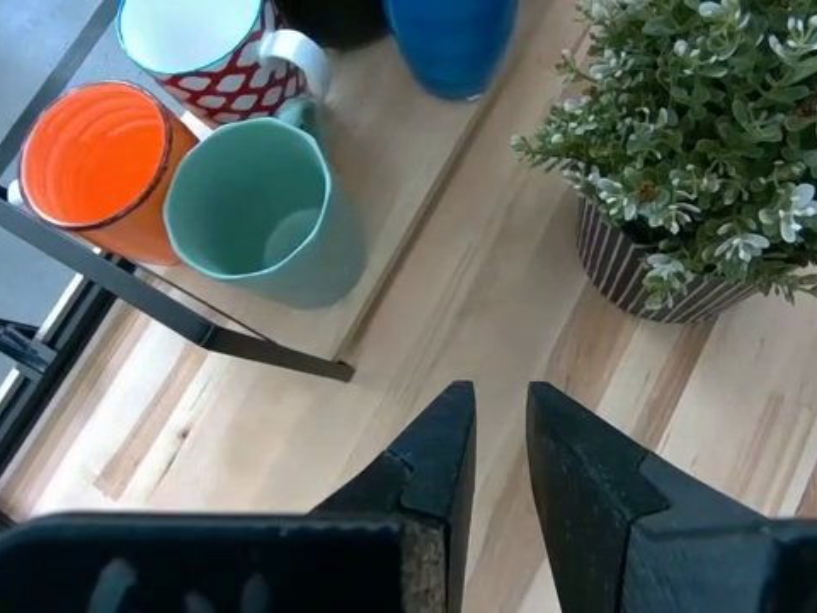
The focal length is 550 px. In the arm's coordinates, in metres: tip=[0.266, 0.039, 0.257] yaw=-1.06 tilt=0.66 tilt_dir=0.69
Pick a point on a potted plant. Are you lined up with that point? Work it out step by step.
Potted plant: at (744, 154)
Going straight down, the gripper lands at: (529, 457)
Gap right in the picture ~ 0.084 m
Gap up in the picture ~ 0.099 m
Picture right, in the arm's axes = (cos(yaw), sin(yaw)) = (cos(-1.06), sin(-1.06)) = (0.489, -0.872)
Picture up, in the arm's axes = (-sin(yaw), cos(yaw)) = (0.872, 0.489)
Move = gap right * picture right + gap up * picture up = 0.084 * (0.489, -0.872) + 0.099 * (0.872, 0.489) = (0.127, -0.025) m
New position = tip + move = (0.266, 0.039) + (0.127, -0.025) = (0.393, 0.014) m
Length of the move = sqrt(0.127**2 + (-0.025)**2) = 0.129 m
Lined up (within 0.02 m)? 0.129 >= 0.02, so no
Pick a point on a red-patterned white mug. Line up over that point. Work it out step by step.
Red-patterned white mug: at (208, 41)
Going straight down, the gripper lands at: (529, 457)
Gap right in the picture ~ -0.159 m
Gap up in the picture ~ 0.208 m
Picture right, in the arm's axes = (cos(yaw), sin(yaw)) = (cos(-1.06), sin(-1.06)) = (0.489, -0.872)
Picture up, in the arm's axes = (-sin(yaw), cos(yaw)) = (0.872, 0.489)
Move = gap right * picture right + gap up * picture up = -0.159 * (0.489, -0.872) + 0.208 * (0.872, 0.489) = (0.104, 0.240) m
New position = tip + move = (0.266, 0.039) + (0.104, 0.240) = (0.370, 0.279) m
Length of the move = sqrt(0.104**2 + 0.240**2) = 0.262 m
Lined up before moving (within 0.02 m)? 0.262 >= 0.02, so no
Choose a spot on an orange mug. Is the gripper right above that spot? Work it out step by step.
Orange mug: at (97, 162)
Going straight down, the gripper lands at: (529, 457)
Gap right in the picture ~ -0.231 m
Gap up in the picture ~ 0.155 m
Picture right, in the arm's axes = (cos(yaw), sin(yaw)) = (cos(-1.06), sin(-1.06)) = (0.489, -0.872)
Picture up, in the arm's axes = (-sin(yaw), cos(yaw)) = (0.872, 0.489)
Move = gap right * picture right + gap up * picture up = -0.231 * (0.489, -0.872) + 0.155 * (0.872, 0.489) = (0.022, 0.277) m
New position = tip + move = (0.266, 0.039) + (0.022, 0.277) = (0.288, 0.316) m
Length of the move = sqrt(0.022**2 + 0.277**2) = 0.278 m
Lined up (within 0.02 m)? 0.278 >= 0.02, so no
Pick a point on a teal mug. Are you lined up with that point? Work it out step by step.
Teal mug: at (257, 215)
Going straight down, the gripper lands at: (529, 457)
Gap right in the picture ~ -0.161 m
Gap up in the picture ~ 0.143 m
Picture right, in the arm's axes = (cos(yaw), sin(yaw)) = (cos(-1.06), sin(-1.06)) = (0.489, -0.872)
Picture up, in the arm's axes = (-sin(yaw), cos(yaw)) = (0.872, 0.489)
Move = gap right * picture right + gap up * picture up = -0.161 * (0.489, -0.872) + 0.143 * (0.872, 0.489) = (0.046, 0.210) m
New position = tip + move = (0.266, 0.039) + (0.046, 0.210) = (0.312, 0.249) m
Length of the move = sqrt(0.046**2 + 0.210**2) = 0.215 m
Lined up (within 0.02 m)? 0.215 >= 0.02, so no
